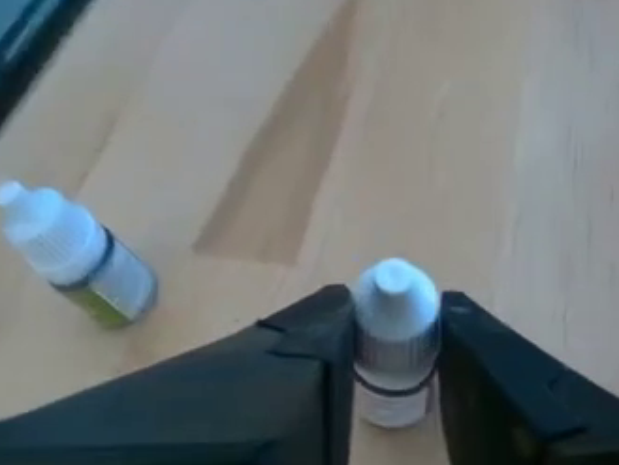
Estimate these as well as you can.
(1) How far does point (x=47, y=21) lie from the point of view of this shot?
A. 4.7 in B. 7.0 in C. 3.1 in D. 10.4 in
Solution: D.
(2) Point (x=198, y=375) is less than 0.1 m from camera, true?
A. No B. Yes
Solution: B.
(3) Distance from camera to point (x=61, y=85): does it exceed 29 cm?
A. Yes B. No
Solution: B.
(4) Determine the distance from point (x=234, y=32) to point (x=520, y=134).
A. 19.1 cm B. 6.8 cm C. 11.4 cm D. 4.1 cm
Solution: C.
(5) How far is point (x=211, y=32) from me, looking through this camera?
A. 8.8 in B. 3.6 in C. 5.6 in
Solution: A.
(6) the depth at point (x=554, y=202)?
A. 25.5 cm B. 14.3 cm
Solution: B.
